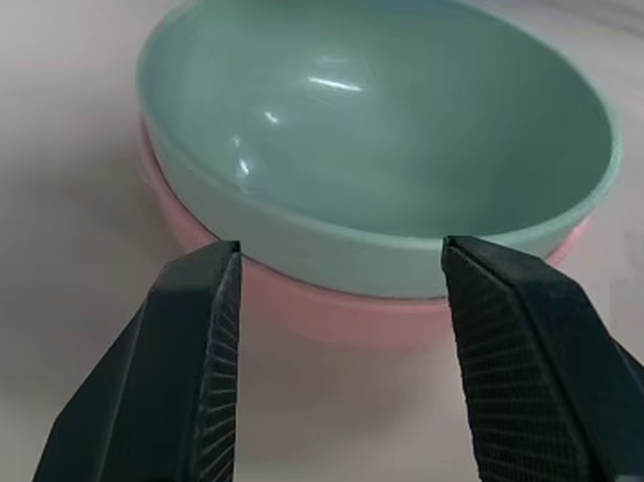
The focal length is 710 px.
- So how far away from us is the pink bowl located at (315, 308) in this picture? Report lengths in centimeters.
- 17.3 centimetres
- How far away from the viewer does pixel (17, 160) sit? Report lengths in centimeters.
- 25.5 centimetres
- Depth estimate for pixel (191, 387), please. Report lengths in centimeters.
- 6.5 centimetres
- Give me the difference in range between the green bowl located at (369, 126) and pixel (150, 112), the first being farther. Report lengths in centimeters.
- 7.2 centimetres
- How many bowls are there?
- There are two bowls.
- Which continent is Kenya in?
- Kenya is in Africa.
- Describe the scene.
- A pale green bowl sits nested inside a pink bowl on a light, plain surface. Two dark gripper fingers with ridged inner faces reach in from the bottom of the view. The green bowl looks empty, with a few bright reflections on its glossy inside.
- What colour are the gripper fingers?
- Black or very dark grey
